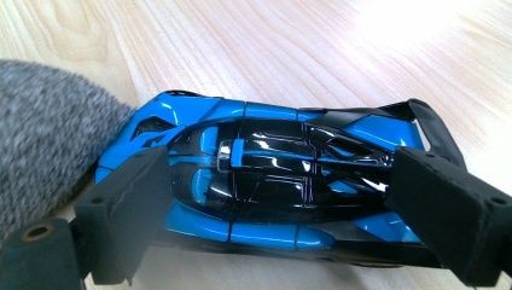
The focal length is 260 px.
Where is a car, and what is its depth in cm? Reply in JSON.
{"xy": [281, 168], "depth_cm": 9.4}
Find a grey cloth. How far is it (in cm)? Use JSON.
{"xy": [63, 117], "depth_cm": 10.5}
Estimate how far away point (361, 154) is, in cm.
10.3
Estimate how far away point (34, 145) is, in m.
0.099
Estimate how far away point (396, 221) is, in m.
0.093
